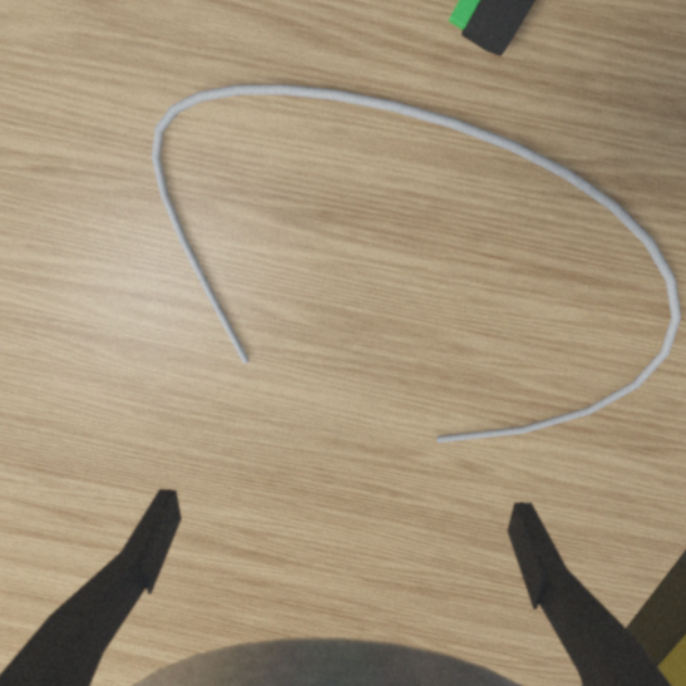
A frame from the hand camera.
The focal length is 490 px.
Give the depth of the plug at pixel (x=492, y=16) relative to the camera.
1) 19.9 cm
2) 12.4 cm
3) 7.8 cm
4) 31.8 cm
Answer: 1
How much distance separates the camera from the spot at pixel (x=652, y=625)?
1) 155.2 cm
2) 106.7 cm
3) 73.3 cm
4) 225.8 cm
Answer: 1
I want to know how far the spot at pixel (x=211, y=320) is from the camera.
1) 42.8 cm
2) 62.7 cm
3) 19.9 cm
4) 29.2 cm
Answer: 4
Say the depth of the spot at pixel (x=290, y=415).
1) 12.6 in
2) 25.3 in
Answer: 1
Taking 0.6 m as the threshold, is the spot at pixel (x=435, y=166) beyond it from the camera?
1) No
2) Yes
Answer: 1
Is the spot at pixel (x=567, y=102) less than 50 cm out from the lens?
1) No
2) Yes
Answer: 2
